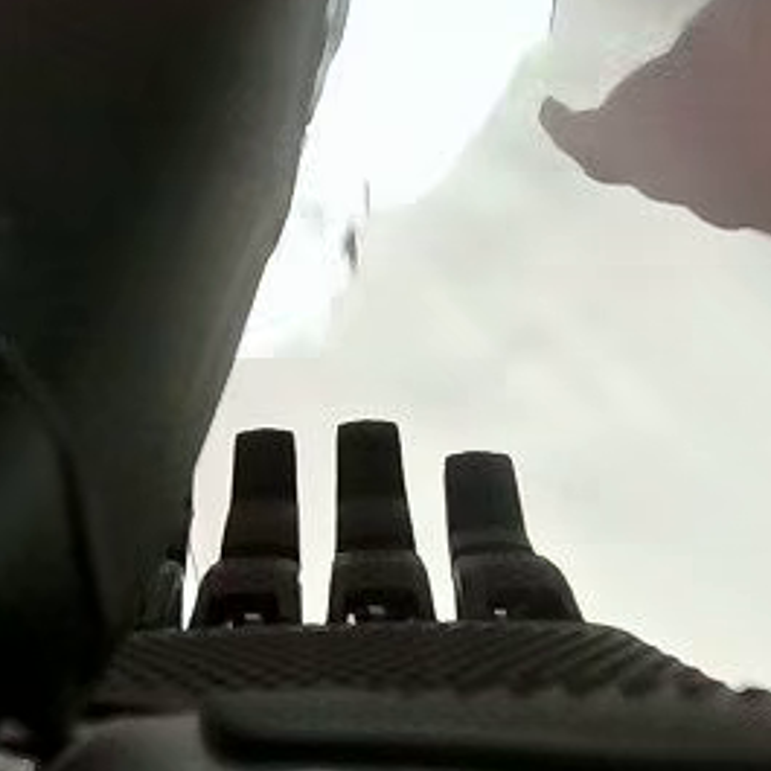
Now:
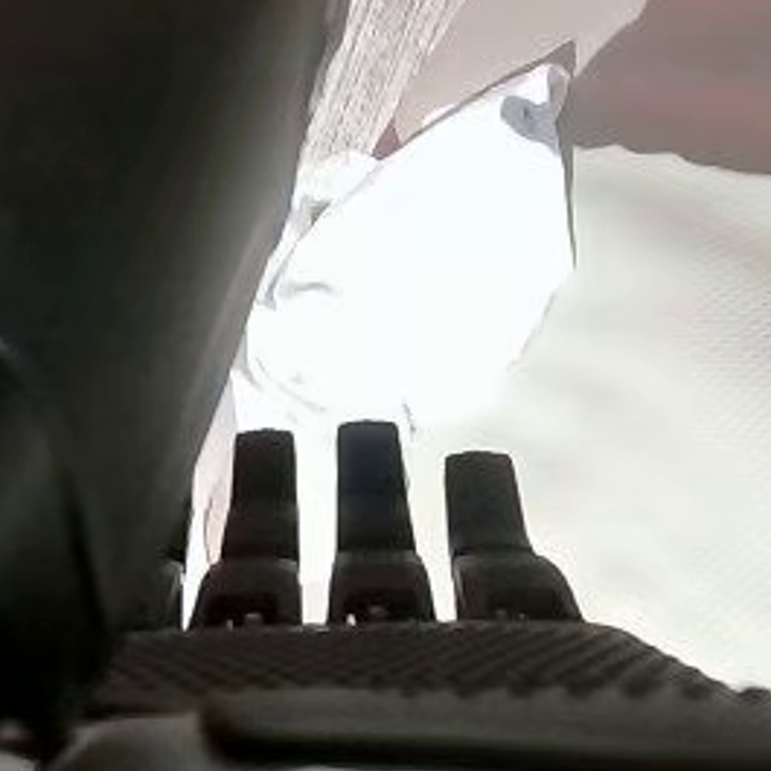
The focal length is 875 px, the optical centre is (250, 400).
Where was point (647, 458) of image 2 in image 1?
[587, 226]
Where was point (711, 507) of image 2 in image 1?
[635, 273]
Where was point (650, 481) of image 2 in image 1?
[585, 249]
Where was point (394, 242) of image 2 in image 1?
out of view
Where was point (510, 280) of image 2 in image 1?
[494, 41]
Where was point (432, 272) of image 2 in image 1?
[419, 26]
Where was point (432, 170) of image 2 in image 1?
out of view
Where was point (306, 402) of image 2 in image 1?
hidden
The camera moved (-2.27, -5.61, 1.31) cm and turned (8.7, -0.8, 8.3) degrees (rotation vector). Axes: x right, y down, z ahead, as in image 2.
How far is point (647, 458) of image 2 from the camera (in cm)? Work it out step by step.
In image 1: (587, 226)
Lens distortion: small
With the camera's turn undone = (587, 226) rotated by (-8.7, 0.8, -8.3) degrees = (575, 314)
Parallax in y = 314 − 458 = -144 px
Pixels from centre = 314 − 400 = -86 px
Depth = (focal length × move down − pixels from centre × move ahead) / parallax = (875 × (-5.61) − (-86) × 1.31) / (-144) = (-4908.75 − (-112.66)) / (-144) = -4796.09 / (-144) = 33.3 cm
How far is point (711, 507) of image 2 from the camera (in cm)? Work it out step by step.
In image 1: (635, 273)
Lens distortion: small
With the camera's turn undone = (635, 273) rotated by (-8.7, 0.8, -8.3) degrees = (631, 351)
Parallax in y = 351 − 507 = -156 px
Pixels from centre = 351 − 400 = -49 px
Depth = (focal length × move down − pixels from centre × move ahead) / parallax = (875 × (-5.61) − (-49) × 1.31) / (-156) = (-4908.75 − (-64.19)) / (-156) = -4844.56 / (-156) = 31.1 cm
